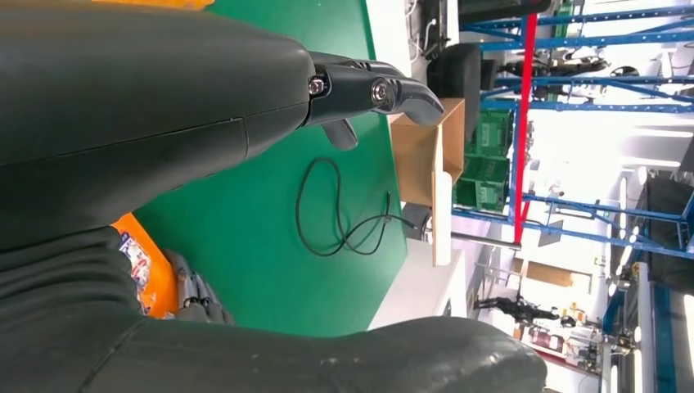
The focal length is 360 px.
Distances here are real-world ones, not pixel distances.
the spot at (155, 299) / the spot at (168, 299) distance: 0.5 in.
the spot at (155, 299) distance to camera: 12.5 in.
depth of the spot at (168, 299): 12.9 in.
